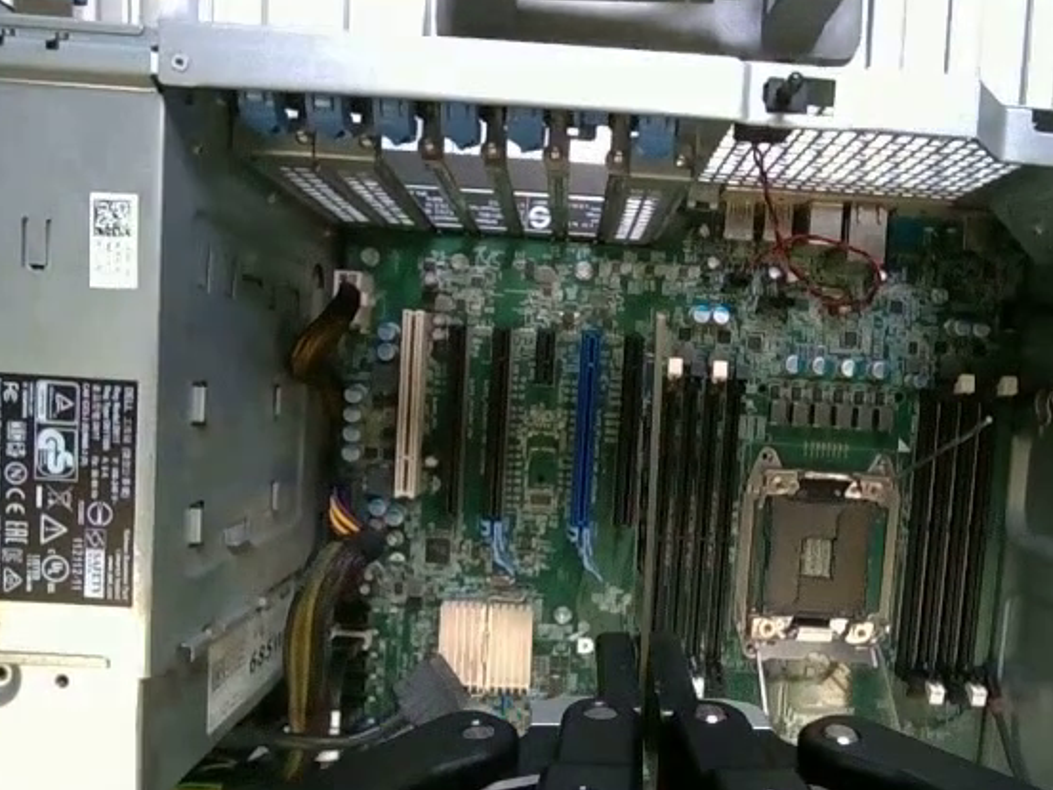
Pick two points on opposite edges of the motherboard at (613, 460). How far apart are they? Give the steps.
True size ≈ 31.8 cm
Edges: (339, 443), (993, 485)
Apparent size = √((993 − 339)² + (485 − 443)²) = 655 px
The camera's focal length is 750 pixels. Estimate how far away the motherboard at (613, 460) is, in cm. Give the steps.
Distance from the camera = focal length × true size / apparent size = 750 × 31.8 / 655 = 36.4 cm
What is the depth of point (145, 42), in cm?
20.1
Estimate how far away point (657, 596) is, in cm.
35.9
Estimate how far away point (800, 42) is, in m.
0.36
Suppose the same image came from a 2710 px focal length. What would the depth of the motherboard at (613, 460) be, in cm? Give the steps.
Distance from the camera = focal length × true size / apparent size = 2710 × 31.8 / 655 = 131.6 cm
